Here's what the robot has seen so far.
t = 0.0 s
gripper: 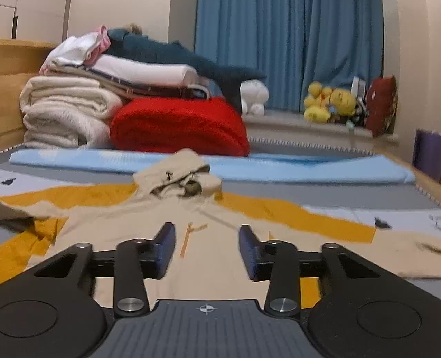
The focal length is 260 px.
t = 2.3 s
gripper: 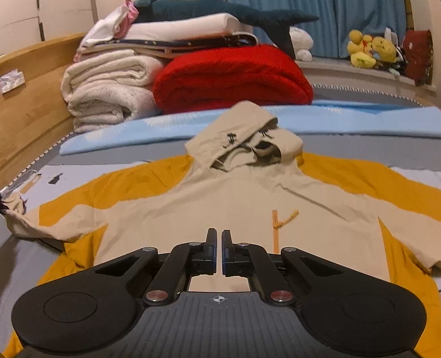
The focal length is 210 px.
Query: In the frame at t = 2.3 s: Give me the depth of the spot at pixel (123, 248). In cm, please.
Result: It's roughly 30.1 cm from the lens.
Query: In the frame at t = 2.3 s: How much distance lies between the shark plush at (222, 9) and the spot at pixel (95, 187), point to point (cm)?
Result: That's roughly 80.7 cm.
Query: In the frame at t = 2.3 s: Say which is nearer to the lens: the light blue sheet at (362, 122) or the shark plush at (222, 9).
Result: It looks like the light blue sheet is nearer.
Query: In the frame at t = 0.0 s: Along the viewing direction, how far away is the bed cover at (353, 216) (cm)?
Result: The bed cover at (353, 216) sits about 65.8 cm away.
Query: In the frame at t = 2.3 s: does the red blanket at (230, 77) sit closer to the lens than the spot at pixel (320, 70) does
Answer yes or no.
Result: yes
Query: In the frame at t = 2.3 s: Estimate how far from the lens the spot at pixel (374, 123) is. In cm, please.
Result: 54.4 cm.
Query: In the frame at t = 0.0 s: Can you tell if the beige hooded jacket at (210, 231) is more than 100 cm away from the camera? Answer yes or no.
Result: no
